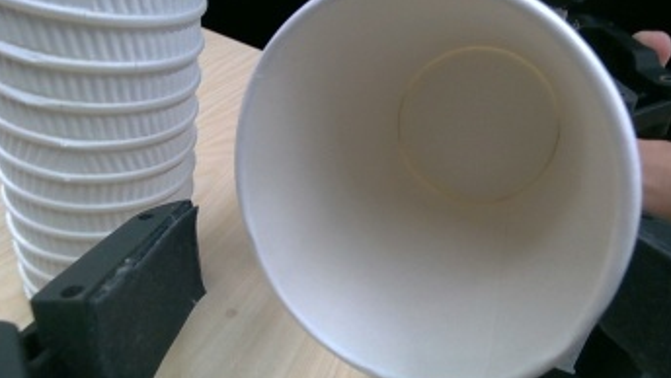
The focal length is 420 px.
* **the spot at column 53, row 170 distance from viewpoint:** 15 cm
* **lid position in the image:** not found
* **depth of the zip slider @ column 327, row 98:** not visible
* **can see the held cup:** yes
* **Euclidean the spot at column 57, row 113–the spot at column 149, row 121:** 3 cm
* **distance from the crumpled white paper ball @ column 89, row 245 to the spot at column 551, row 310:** no crumpled white paper ball in view
